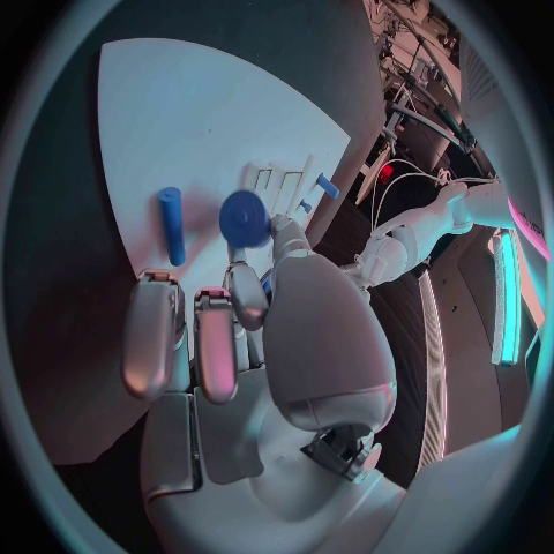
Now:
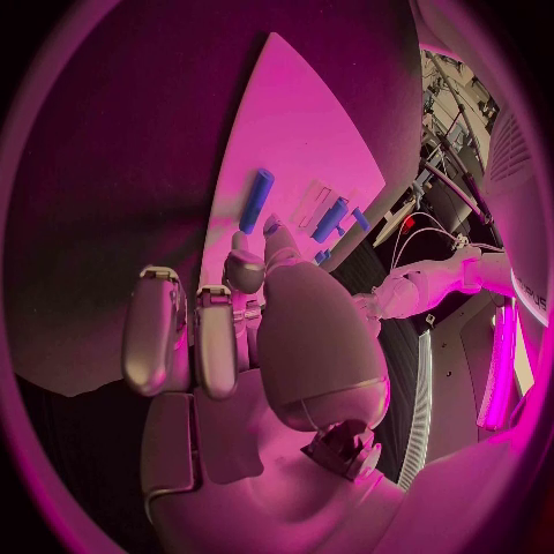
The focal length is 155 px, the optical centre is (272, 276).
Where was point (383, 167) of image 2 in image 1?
[342, 121]
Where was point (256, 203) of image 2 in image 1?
[168, 232]
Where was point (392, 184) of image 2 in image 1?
[360, 137]
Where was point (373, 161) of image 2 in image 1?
[325, 115]
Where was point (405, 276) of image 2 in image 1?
[389, 234]
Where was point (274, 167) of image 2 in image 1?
[180, 179]
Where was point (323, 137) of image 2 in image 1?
[237, 111]
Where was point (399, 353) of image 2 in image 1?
[402, 303]
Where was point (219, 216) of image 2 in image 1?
[141, 260]
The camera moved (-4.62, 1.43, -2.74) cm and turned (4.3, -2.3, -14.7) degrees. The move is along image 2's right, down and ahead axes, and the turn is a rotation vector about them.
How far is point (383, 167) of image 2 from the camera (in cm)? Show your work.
Same point in image 1: (342, 121)
Lens distortion: too large to triangulate
Estimated depth ≈ 23.5 cm
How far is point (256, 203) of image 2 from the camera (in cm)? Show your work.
Same point in image 1: (168, 232)
Lens distortion: too large to triangulate
Estimated depth ≈ 12.1 cm
